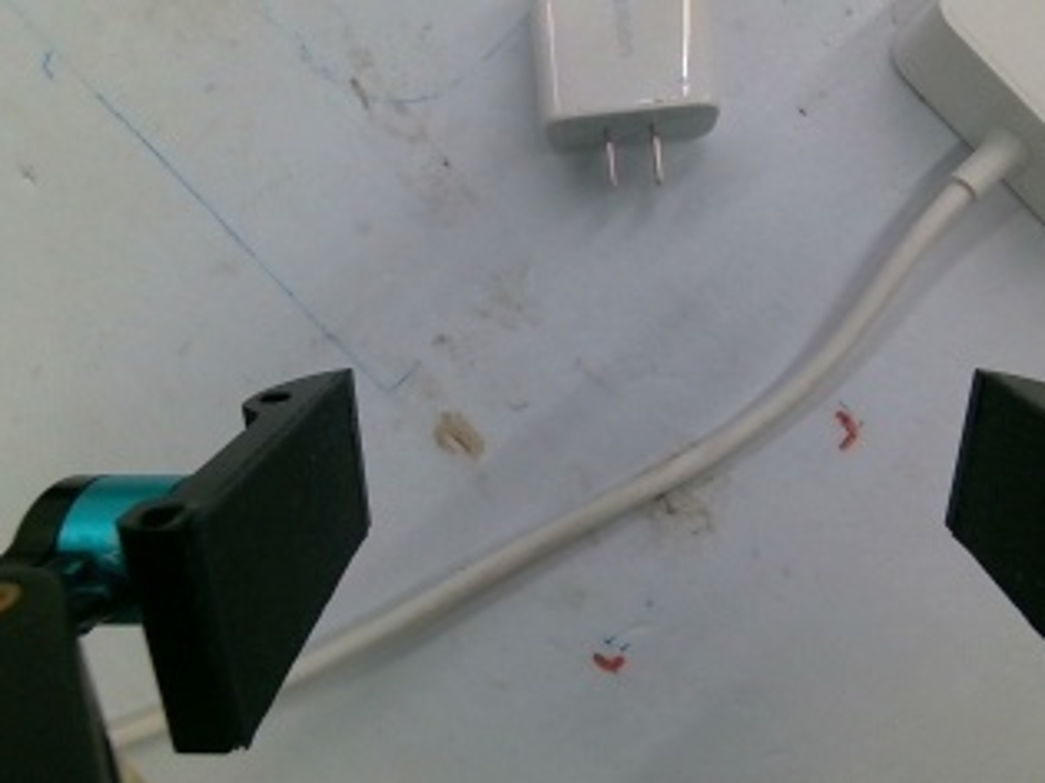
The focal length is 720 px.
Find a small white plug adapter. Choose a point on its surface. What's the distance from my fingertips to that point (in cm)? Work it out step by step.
Where the fingertips would meet: pixel (655, 446), depth ≈ 11.4 cm
Small white plug adapter: pixel (622, 48), depth ≈ 18.7 cm
Forward = object depth - fingertip depth = 18.7 - 11.4 = 7.3 cm
Right of the fingertips ≈ -0.2 cm
Down from the fingertips ≈ -9.9 cm
Total distance = sqrt(forward^2 + right^2 + down^2) = sqrt(7.3^2 + (-0.2)^2 + (-9.9)^2) = 12.3 cm
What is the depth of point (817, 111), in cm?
21.0
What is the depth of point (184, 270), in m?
0.216
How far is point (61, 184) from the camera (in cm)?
21.7
